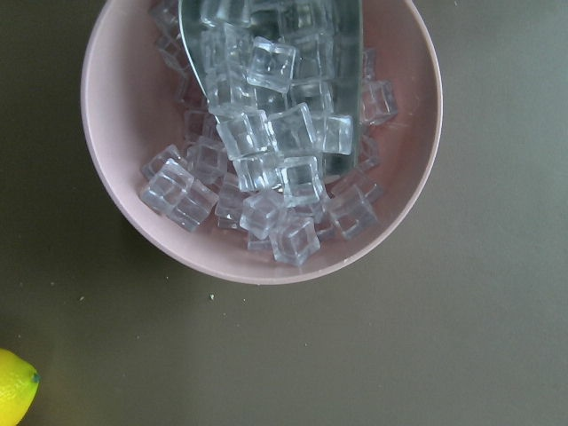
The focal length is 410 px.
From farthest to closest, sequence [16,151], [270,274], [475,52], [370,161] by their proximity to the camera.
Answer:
[475,52], [16,151], [370,161], [270,274]

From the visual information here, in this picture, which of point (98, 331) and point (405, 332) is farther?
point (405, 332)

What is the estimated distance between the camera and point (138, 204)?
0.242m

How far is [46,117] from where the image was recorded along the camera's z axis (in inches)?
12.29

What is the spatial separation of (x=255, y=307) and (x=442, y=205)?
0.175 meters

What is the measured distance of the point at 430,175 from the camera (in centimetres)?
33.9

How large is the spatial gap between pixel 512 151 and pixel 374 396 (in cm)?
23.4

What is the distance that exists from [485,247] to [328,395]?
178 millimetres

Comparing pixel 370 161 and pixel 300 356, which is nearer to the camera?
pixel 370 161

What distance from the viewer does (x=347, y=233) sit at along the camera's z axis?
259 millimetres

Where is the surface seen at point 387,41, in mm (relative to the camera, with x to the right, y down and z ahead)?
(65, -109, 262)

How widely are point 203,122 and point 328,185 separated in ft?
0.323

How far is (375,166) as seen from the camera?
0.289 m

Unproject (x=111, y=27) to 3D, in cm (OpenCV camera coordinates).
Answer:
(-9.6, -10.2, 22.6)

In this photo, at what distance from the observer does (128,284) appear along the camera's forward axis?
0.319 meters

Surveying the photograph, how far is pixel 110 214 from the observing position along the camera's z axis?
31.7 centimetres

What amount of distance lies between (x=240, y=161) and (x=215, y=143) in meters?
0.035

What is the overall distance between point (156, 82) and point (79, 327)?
0.639ft

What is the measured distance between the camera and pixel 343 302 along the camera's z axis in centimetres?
33.4

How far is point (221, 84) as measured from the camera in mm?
236

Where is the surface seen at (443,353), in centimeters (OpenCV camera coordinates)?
(13.2, 11.8, 34.2)

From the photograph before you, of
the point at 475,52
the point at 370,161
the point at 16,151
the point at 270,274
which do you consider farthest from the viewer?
the point at 475,52

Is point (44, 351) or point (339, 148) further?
point (44, 351)
